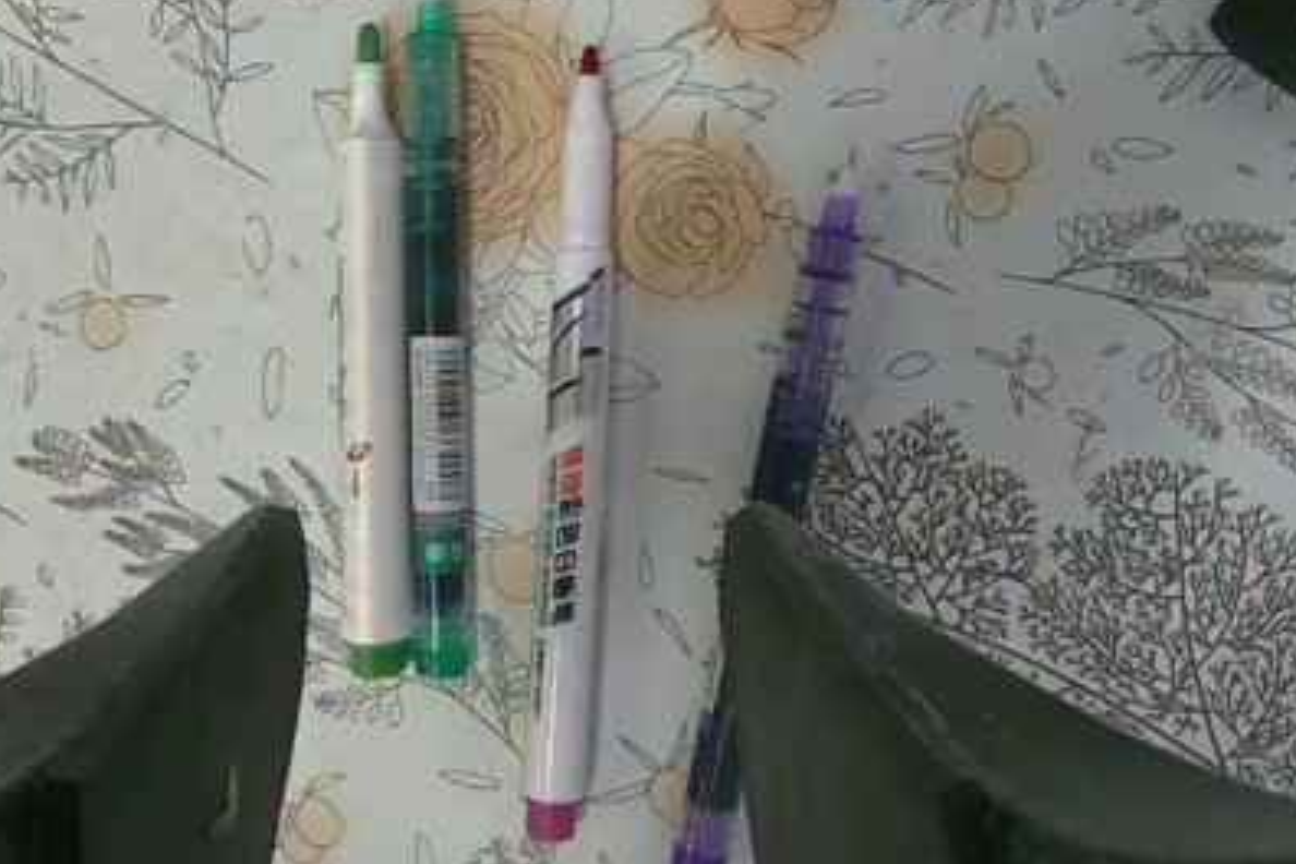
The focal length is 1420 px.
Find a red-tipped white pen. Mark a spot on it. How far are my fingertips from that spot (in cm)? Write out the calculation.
Where the fingertips would meet: pixel (509, 537), depth ≈ 14.9 cm
Red-tipped white pen: pixel (574, 410), depth ≈ 23.6 cm
Ahead = object depth − fingertip depth = 23.6 − 14.9 = 8.7 cm
Right of the fingertips ≈ 1.0 cm
Down from the fingertips ≈ -1.0 cm
Distance = √(ahead² + right² + down²) = √(8.7² + 1.0² + (-1.0)²) = 8.8 cm
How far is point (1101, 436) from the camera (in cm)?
22.9
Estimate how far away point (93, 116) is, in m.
0.261
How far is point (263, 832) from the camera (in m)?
0.126
